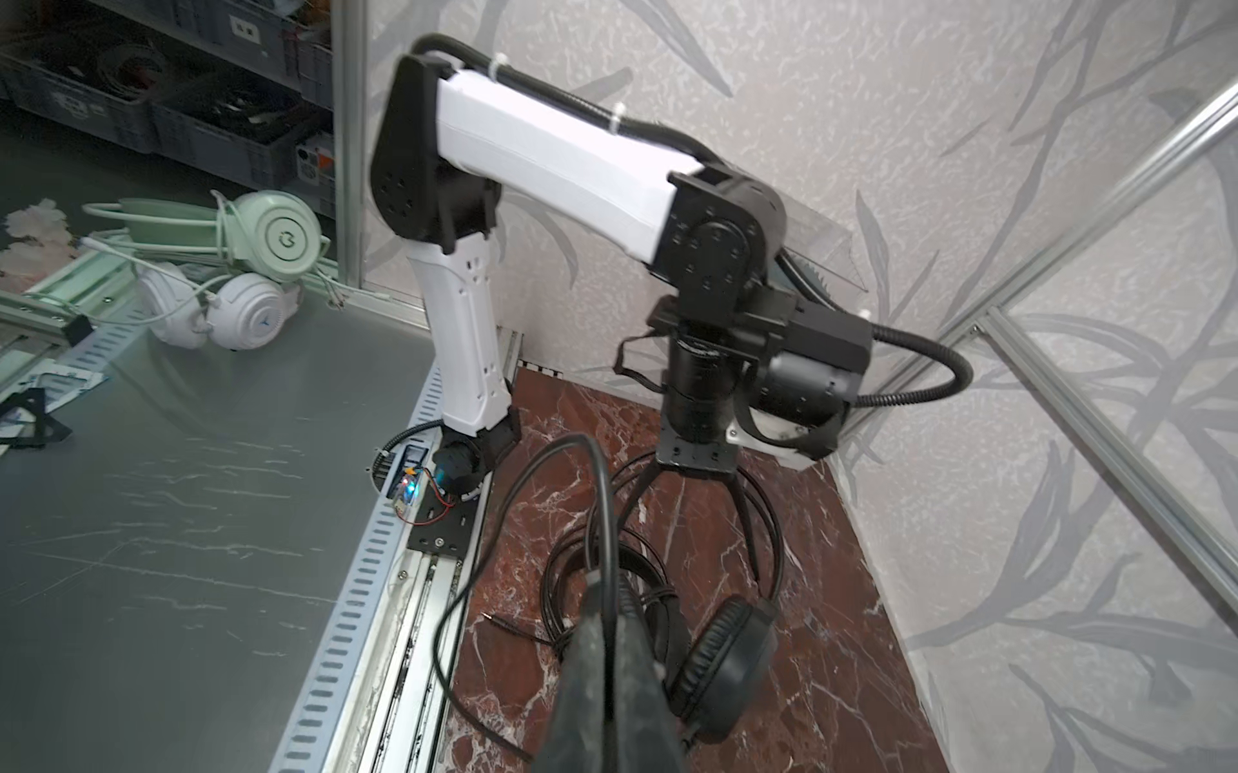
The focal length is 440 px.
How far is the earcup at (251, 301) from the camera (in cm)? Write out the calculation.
Real size: about 9.3 cm
Edges: (231, 348), (262, 277)
Size in the image = sqrt((262 - 231)^2 + (348 - 277)^2) = 77 px
Distance from the camera = focal length * real size / size in the image = 440 * 9.3 / 77 = 53.1 cm
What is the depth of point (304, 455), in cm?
54.2
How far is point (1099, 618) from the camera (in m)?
0.554
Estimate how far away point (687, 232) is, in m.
0.251
